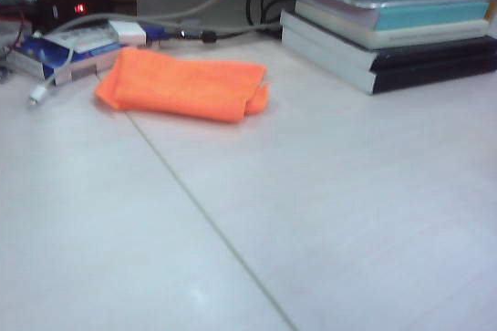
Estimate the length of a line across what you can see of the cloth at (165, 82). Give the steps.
Physical size: about 19.7 cm
Edges: (105, 76), (267, 94)
Size in the image = sqrt((267 - 105)^2 + (94 - 76)^2) = 163 px
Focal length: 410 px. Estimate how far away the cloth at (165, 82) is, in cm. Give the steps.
Depth = focal length * physical size / size in the image = 410 * 19.7 / 163 = 49.6 cm
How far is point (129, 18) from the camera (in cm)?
60.9
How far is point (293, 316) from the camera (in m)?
0.27
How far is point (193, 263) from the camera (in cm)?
29.9
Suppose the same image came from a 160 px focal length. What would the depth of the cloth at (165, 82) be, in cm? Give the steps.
Depth = focal length * physical size / size in the image = 160 * 19.7 / 163 = 19.3 cm
